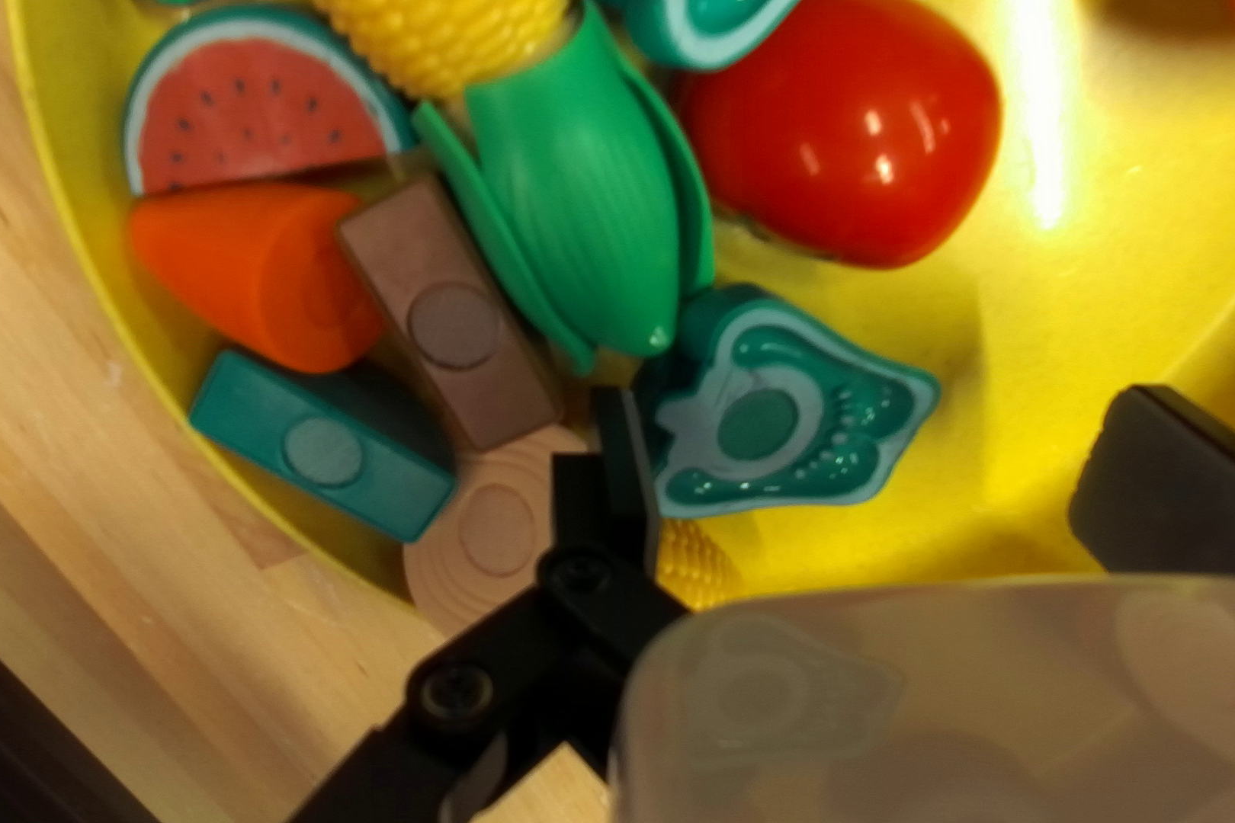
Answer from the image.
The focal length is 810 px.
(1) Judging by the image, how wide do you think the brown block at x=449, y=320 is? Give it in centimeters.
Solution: about 1.9 cm
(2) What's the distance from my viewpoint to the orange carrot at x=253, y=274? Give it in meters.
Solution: about 0.138 m
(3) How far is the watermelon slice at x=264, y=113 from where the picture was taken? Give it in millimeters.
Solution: about 133 mm
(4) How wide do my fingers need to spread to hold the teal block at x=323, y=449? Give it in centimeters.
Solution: about 2.8 cm
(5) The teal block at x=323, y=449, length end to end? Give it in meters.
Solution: about 0.051 m
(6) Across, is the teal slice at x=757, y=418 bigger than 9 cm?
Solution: no
